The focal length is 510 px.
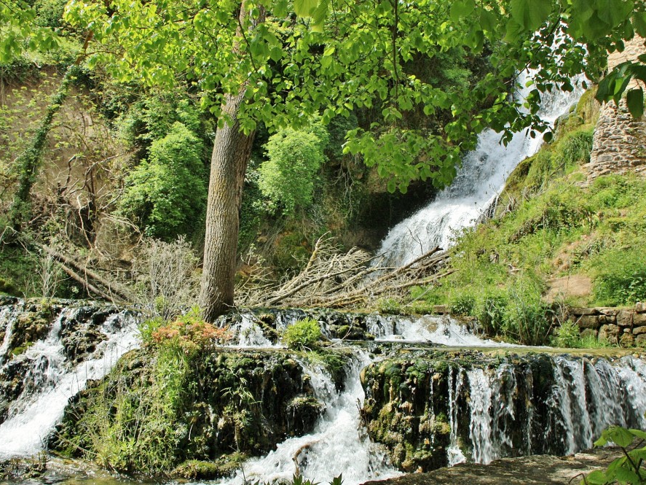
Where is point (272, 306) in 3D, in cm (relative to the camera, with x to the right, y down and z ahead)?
(-93, 118, 933)

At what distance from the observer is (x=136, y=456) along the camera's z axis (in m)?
5.00

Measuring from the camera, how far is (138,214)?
12.9m

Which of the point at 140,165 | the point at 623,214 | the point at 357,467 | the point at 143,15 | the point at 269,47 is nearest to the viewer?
the point at 269,47

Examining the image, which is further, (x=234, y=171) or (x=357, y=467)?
(x=234, y=171)

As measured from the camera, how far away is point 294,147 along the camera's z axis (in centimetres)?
1373

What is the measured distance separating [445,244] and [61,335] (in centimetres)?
936

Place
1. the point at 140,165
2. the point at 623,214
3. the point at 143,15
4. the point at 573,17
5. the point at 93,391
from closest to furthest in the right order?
the point at 573,17, the point at 93,391, the point at 143,15, the point at 623,214, the point at 140,165

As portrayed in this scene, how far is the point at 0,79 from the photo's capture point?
14696 mm

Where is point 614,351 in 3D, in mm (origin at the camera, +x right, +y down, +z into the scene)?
(3600, 1341, 6206)

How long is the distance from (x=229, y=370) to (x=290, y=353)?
785 mm

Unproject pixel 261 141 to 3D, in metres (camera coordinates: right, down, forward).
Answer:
(-1.88, -3.09, 15.62)

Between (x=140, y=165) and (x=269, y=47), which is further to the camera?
(x=140, y=165)

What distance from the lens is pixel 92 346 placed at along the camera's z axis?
277 inches

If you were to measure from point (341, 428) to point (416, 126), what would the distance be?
15.3 meters

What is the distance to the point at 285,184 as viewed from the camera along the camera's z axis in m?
13.9

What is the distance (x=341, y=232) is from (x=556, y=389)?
1147cm

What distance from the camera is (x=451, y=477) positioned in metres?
3.98

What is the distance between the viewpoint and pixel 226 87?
537 centimetres

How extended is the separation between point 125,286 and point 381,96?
6422mm

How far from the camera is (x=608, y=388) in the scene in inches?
216

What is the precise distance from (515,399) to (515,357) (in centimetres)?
55

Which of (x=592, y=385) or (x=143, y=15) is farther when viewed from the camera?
(x=143, y=15)
